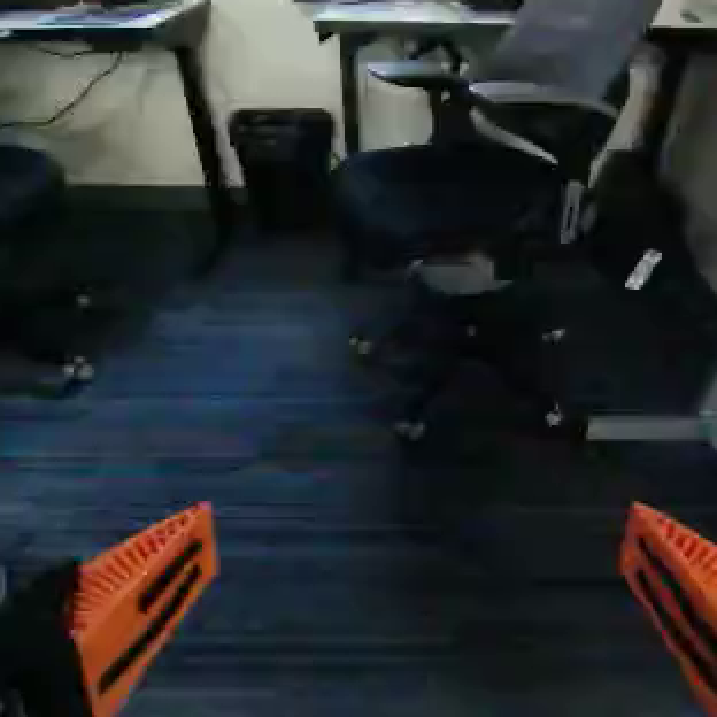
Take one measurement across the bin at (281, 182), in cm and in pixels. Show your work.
Real size ≈ 43.5 cm
Edge pixels: (281, 109), (281, 230)
Size in the image = 230 - 109 = 121 px
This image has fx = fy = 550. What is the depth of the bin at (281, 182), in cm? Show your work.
Distance from the camera = focal length · real size / size in the image = 550 · 43.5 / 121 = 197.7 cm
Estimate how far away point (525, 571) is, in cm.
108.4
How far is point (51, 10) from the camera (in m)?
1.616
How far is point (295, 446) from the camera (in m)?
1.322
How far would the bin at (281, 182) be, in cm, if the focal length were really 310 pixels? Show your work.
Distance from the camera = focal length · real size / size in the image = 310 · 43.5 / 121 = 111.4 cm
